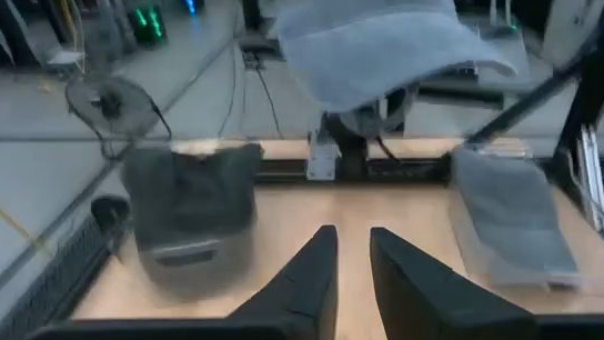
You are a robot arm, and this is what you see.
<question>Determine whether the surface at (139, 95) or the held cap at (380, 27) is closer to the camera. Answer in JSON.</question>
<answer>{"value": "held cap at (380, 27)"}</answer>
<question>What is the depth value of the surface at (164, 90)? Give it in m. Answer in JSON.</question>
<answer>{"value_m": 3.52}</answer>
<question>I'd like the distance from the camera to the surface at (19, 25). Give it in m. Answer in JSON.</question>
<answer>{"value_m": 3.85}</answer>
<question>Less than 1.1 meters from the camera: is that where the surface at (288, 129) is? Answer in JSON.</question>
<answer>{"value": false}</answer>
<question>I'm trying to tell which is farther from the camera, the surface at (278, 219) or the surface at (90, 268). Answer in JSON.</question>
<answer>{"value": "surface at (278, 219)"}</answer>
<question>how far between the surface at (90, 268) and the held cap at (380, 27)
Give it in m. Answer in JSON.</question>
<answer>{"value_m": 0.48}</answer>
